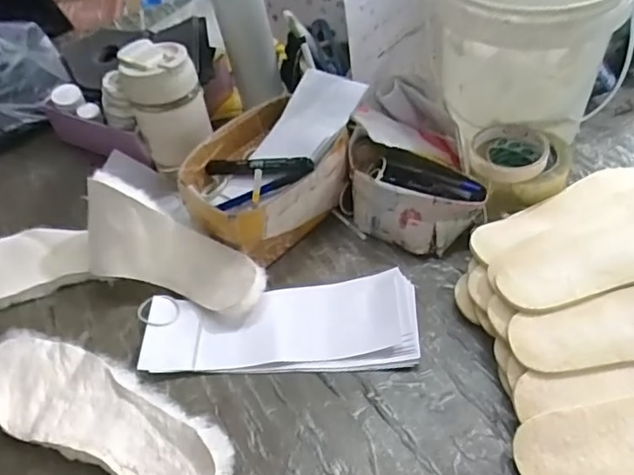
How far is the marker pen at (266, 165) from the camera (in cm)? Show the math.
Opposite edges: (205, 167), (314, 166)
Real size parallel to the image plane ≈ 11.8 cm
Size in pixels = √((314 - 205)² + (167 - 166)²) = 109 px
Focal length ≈ 560 px
Depth = focal length × real size / size in pixels = 560 × 11.8 / 109 = 60.6 cm
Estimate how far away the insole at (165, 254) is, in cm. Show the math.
Opposite edges: (86, 196), (259, 300)
Real size parallel to the image plane ≈ 21.1 cm
Size in pixels = √((259 - 86)² + (300 - 196)²) = 202 px
Depth = focal length × real size / size in pixels = 560 × 21.1 / 202 = 58.5 cm
